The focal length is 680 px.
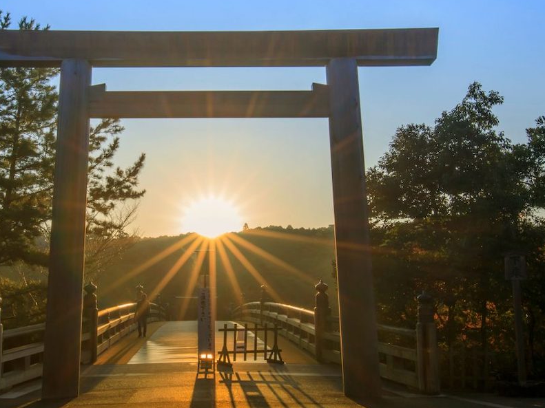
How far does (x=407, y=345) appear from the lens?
626 inches

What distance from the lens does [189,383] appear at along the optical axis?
10.5 meters

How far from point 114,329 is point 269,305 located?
5.68 metres

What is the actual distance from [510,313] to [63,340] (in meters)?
12.1

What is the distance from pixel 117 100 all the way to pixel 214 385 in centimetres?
451

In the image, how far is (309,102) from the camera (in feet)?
32.0

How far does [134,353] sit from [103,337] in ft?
2.83

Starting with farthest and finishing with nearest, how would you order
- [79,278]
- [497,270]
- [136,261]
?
[136,261], [497,270], [79,278]

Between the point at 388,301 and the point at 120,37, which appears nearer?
the point at 120,37

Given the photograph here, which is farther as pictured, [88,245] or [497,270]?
[88,245]

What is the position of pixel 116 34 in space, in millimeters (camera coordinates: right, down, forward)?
(-2180, -2366, 9384)

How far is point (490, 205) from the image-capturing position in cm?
1646

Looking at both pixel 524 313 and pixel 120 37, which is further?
pixel 524 313

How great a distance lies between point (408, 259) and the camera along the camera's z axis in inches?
639

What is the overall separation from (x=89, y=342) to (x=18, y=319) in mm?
3378

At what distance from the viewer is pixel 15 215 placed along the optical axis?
1743 cm

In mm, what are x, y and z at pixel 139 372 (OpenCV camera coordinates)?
(-2378, 3020, 12017)

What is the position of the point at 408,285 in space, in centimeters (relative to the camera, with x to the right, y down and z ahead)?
(312, 189, 1637)

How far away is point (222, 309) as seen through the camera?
43.5m

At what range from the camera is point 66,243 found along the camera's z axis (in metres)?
8.92

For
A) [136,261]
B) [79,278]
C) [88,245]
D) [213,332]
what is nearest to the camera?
[79,278]

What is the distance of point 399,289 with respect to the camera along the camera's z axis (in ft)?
53.8

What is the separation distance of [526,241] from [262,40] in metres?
9.33
